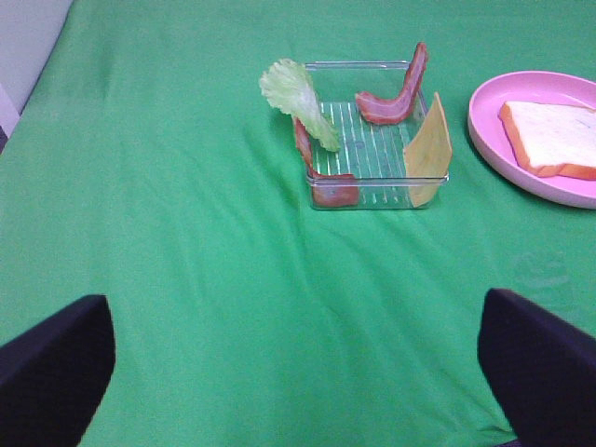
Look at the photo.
Check whether the distance from the camera to pixel x=250, y=42 exceeds 1500 mm. Write 1 for yes and 0 for no.
0
Please identify which of pixel x=202, y=150 and pixel x=440, y=247 is nearest the camera.
Pixel x=440, y=247.
Is pixel x=430, y=267 in front of pixel x=29, y=354, as seen from the camera? Write 1 for yes and 0 for no.
0
Range to pixel x=147, y=157?
501 mm.
camera to pixel x=44, y=109 distance pls
549 mm.
I want to know how far pixel x=250, y=42 is from pixel x=29, y=354.
618 mm.
